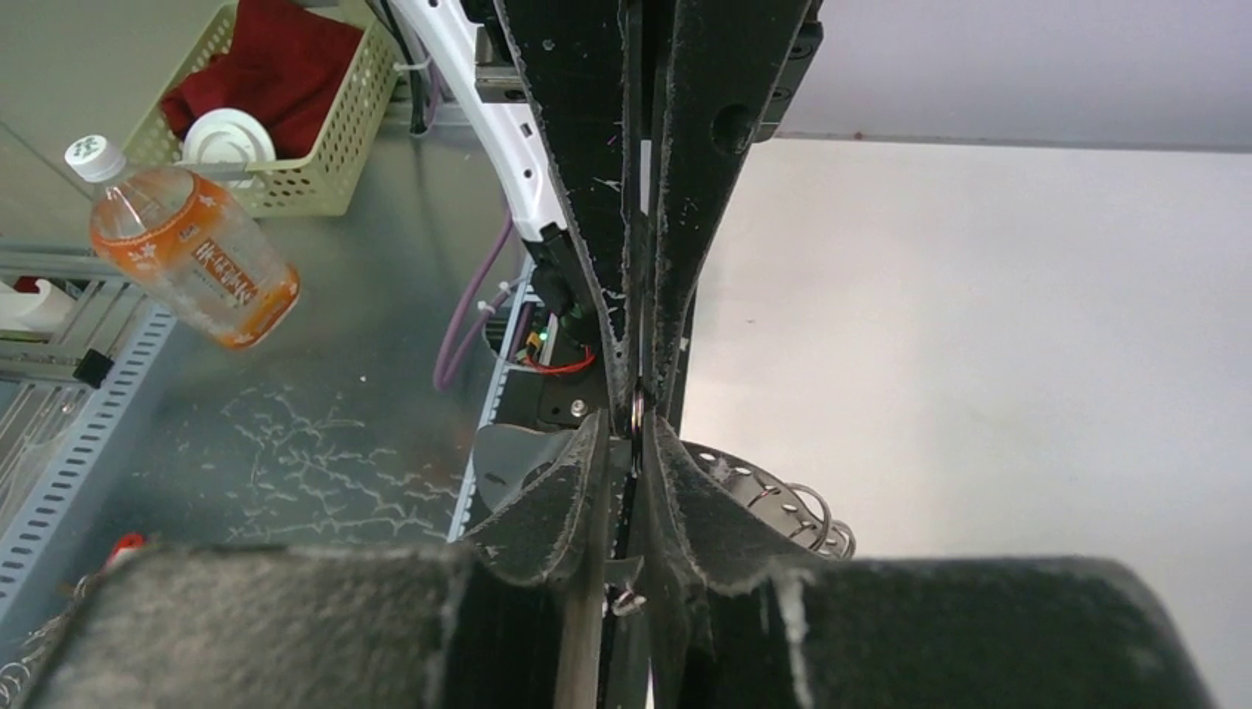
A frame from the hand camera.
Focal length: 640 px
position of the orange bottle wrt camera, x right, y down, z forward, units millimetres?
(-344, -92, 476)

